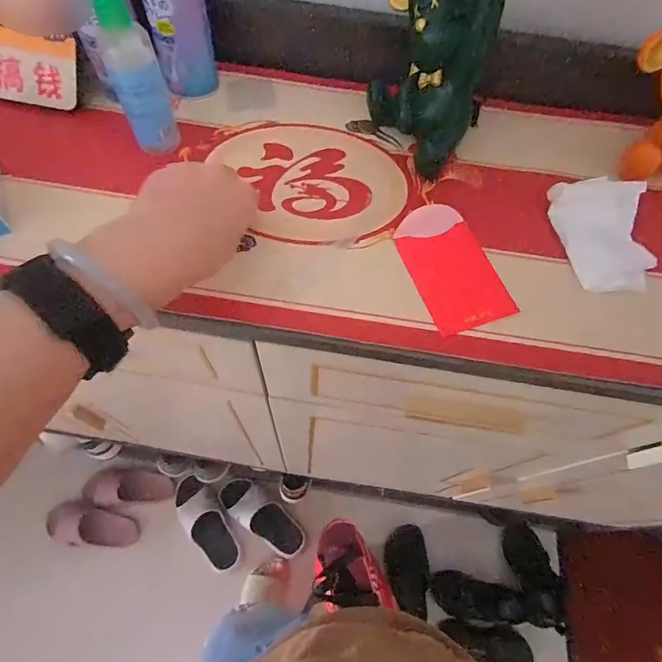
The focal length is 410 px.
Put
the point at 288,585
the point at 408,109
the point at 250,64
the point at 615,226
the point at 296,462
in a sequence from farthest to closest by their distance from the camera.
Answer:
the point at 288,585 → the point at 296,462 → the point at 250,64 → the point at 408,109 → the point at 615,226

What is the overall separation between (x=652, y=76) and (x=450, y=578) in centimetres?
115.7

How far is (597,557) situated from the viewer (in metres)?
1.139

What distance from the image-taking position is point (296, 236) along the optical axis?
0.348 meters

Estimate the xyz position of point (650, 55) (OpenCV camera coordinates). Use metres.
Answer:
(0.253, -0.218, 0.328)

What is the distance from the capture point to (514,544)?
1180 millimetres

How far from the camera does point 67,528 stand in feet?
3.797

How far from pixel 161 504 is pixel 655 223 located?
126.9 cm

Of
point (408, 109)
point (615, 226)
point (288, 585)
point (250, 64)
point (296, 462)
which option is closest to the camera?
point (615, 226)

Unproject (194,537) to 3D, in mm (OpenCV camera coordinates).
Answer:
(-375, 566, 1136)

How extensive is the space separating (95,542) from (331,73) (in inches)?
51.17

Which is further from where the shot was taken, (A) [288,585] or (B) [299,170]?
(A) [288,585]

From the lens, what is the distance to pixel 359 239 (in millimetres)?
353

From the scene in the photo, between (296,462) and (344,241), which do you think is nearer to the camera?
(344,241)

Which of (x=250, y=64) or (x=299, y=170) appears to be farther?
(x=250, y=64)

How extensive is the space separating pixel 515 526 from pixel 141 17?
4.510 feet

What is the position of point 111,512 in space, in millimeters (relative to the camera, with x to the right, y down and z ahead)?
(-615, 507, 1159)

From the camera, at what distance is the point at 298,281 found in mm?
331

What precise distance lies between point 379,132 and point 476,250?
0.160 meters

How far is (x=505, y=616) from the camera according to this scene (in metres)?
1.061

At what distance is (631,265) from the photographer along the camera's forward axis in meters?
0.338

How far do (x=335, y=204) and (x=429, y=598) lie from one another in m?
1.123

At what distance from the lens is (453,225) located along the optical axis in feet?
1.172
